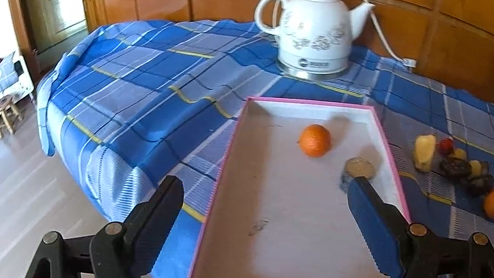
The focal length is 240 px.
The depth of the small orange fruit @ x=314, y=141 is 274 millimetres.
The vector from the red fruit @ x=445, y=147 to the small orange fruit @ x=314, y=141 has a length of 214 millimetres.
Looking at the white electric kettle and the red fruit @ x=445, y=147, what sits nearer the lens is the red fruit.
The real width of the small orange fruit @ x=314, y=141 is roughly 38 millimetres.
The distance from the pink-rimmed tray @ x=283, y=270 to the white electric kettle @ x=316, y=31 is 370 millimetres.
